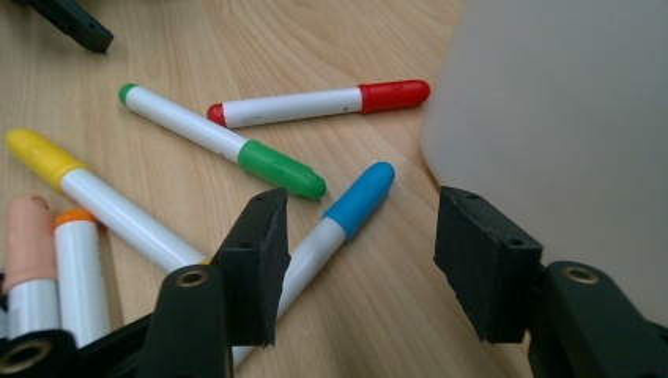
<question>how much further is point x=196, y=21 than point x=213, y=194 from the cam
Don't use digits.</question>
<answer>Three inches</answer>
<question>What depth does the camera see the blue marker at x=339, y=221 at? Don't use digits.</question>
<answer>Six inches</answer>
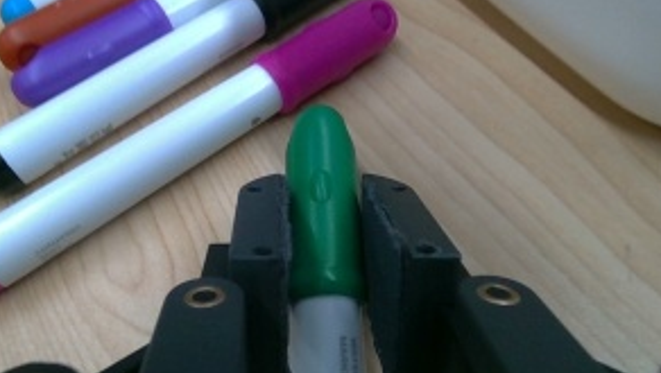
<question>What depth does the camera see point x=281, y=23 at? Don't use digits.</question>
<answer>Six inches</answer>
